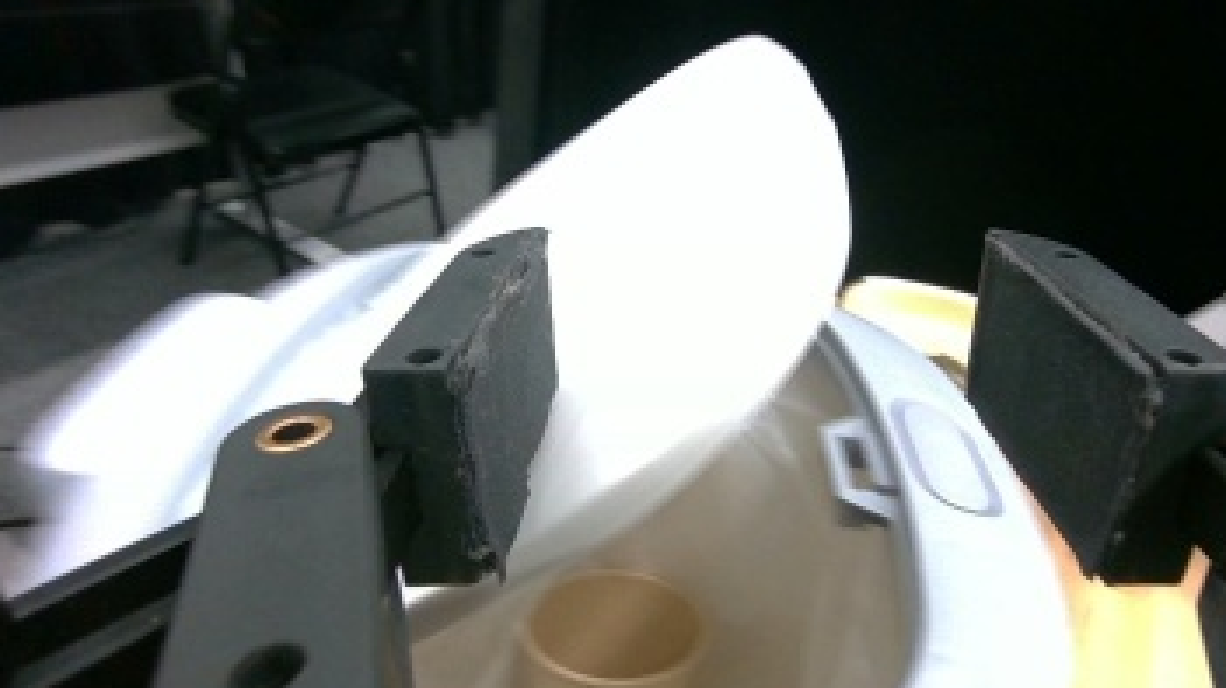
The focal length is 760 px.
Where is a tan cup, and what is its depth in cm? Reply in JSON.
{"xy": [613, 633], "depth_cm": 30.0}
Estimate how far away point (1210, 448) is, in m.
0.07
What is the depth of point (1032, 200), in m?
1.15
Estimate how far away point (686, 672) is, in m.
0.28
